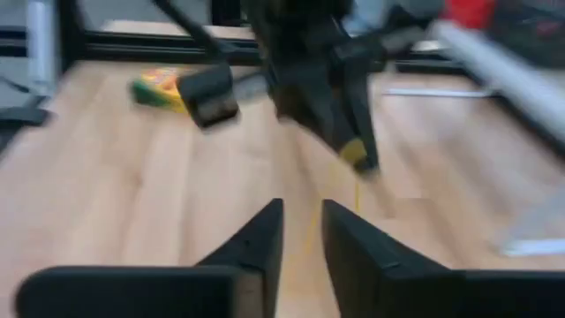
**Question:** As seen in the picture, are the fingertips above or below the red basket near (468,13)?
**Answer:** The fingertips appear below the red basket near (468,13) in the picture.

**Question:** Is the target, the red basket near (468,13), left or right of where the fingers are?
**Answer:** Easy: right.

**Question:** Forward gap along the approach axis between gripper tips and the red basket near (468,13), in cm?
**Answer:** About 29.4 cm, forward only.

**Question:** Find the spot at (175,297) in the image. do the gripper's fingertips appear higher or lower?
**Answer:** In the image, the gripper's fingertips appear higher than the spot at (175,297).

